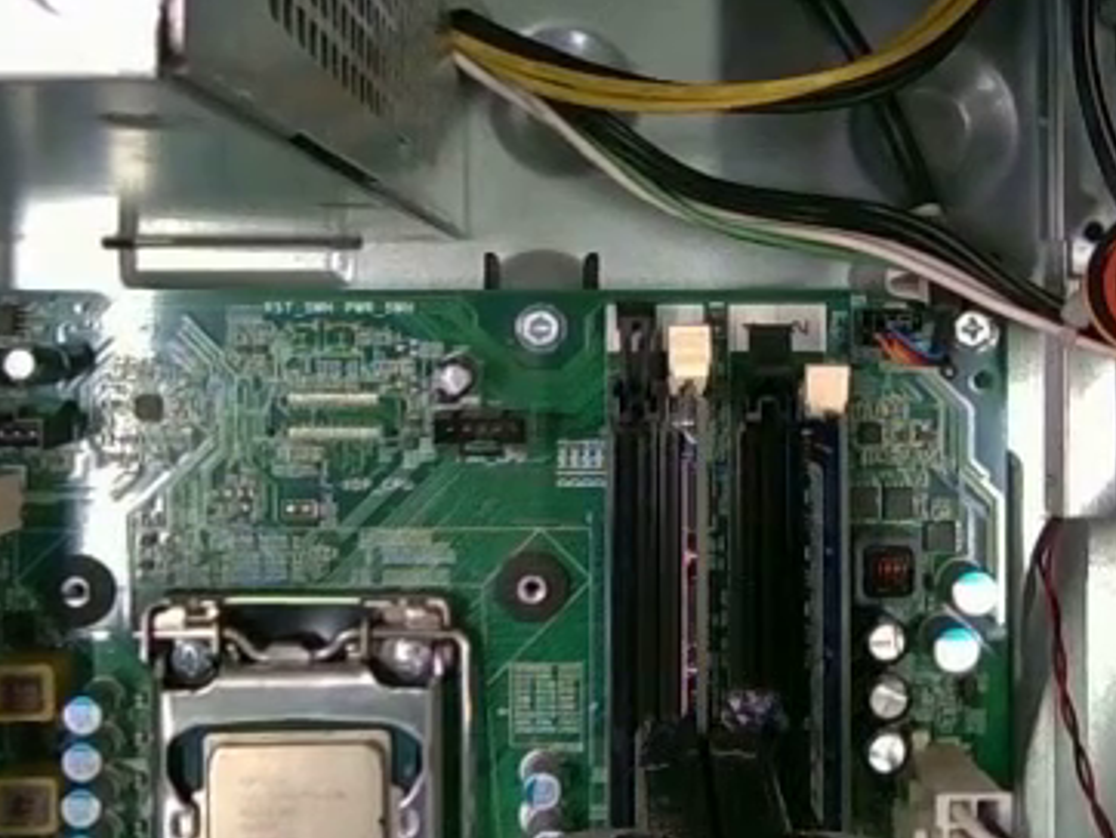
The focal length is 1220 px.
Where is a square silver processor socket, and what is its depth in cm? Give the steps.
Location: (294, 802)
Edge pixels: (201, 833), (389, 833)
Apparent size = 389 - 201 = 188 px
Actual size ≈ 3.0 cm
Depth = focal length * actual size / apparent size = 1220 * 3.0 / 188 = 19.5 cm
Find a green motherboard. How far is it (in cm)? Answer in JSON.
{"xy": [53, 599], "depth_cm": 20.1}
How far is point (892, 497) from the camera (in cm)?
20.5
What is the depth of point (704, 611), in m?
0.20
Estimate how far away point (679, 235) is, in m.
0.21
